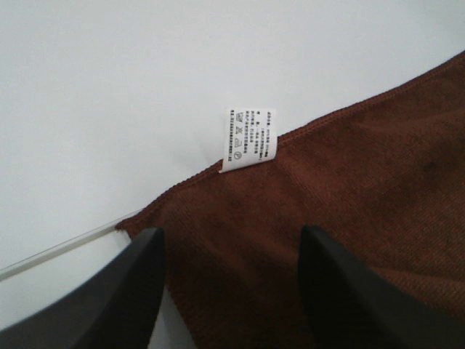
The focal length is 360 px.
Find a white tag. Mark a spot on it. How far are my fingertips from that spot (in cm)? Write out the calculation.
Where the fingertips would meet: at (230, 253), depth: about 12.1 cm
White tag: at (254, 150), depth: about 20.0 cm
Forward = object depth - fingertip depth = 20.0 - 12.1 = 7.9 cm
Right of the fingertips: about 1.3 cm
Down from the fingertips: about -3.6 cm
Distance = sqrt(forward^2 + right^2 + down^2) = sqrt(7.9^2 + 1.3^2 + (-3.6)^2) = 8.8 cm
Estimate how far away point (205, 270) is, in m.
0.163
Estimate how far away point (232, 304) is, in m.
0.156
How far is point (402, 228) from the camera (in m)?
0.178
